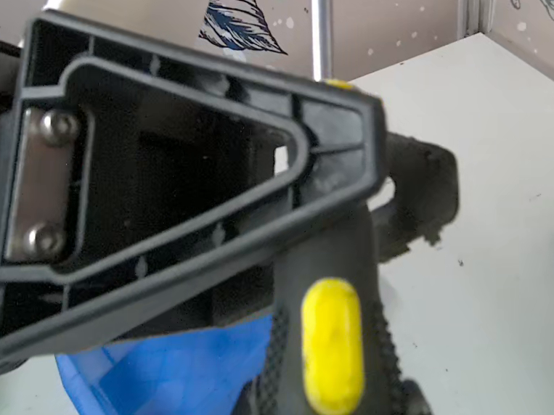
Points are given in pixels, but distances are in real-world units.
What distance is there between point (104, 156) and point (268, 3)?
1.939ft

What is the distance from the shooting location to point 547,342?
0.38m

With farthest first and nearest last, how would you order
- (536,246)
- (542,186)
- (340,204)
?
1. (542,186)
2. (536,246)
3. (340,204)

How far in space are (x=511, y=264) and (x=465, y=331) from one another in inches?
3.08

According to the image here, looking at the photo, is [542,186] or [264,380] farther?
[542,186]

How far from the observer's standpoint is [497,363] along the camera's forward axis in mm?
385

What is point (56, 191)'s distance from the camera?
0.363ft

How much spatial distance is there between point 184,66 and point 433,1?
2.367 ft

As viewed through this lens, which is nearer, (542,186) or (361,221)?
(361,221)

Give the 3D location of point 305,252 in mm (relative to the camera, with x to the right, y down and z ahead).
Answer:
(5, 7, 88)

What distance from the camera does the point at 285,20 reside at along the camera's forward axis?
0.67 metres

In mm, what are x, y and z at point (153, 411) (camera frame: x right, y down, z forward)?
(-94, 147, 431)

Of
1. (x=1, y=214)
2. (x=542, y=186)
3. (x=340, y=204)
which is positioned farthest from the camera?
(x=542, y=186)

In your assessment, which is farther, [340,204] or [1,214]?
[1,214]

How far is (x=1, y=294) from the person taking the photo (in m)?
0.11

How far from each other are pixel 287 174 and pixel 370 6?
2.218 ft

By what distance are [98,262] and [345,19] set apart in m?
0.66

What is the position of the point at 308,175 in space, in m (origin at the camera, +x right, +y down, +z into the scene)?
(0.006, -0.006, 0.088)

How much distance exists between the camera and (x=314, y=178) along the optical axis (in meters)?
0.09

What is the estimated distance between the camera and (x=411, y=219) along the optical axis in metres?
0.10

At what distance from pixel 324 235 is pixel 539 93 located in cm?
60.1

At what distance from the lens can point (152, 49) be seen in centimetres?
10.1

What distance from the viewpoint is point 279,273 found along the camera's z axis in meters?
0.09
